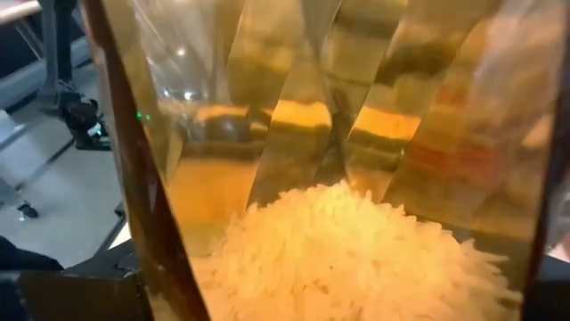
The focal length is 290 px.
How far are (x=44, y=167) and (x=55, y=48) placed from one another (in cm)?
178.0

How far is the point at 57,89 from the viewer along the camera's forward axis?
0.648 meters

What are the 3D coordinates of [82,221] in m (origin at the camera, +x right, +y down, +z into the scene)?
(-1.099, 0.322, 1.567)

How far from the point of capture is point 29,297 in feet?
0.127

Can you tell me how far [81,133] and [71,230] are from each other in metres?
1.121

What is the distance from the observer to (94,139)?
0.725 m

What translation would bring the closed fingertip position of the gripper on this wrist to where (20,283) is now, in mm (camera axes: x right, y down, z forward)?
(-45, -3, -72)

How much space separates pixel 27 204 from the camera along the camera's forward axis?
5.422 feet

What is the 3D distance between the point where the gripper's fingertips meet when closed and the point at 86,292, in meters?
0.075

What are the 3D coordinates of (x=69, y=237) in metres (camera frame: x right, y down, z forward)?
(-1.116, 0.392, 1.496)

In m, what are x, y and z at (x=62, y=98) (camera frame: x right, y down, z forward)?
(-0.508, -0.149, 0.659)

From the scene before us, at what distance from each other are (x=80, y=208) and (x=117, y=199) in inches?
8.26

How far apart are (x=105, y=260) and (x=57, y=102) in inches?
30.68

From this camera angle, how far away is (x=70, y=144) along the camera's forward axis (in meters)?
2.115

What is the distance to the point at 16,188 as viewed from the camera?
1.777 meters

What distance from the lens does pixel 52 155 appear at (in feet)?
6.679

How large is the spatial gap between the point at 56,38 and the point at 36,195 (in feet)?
5.268

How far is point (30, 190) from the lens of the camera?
180.3 centimetres

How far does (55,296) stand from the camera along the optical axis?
0.043m
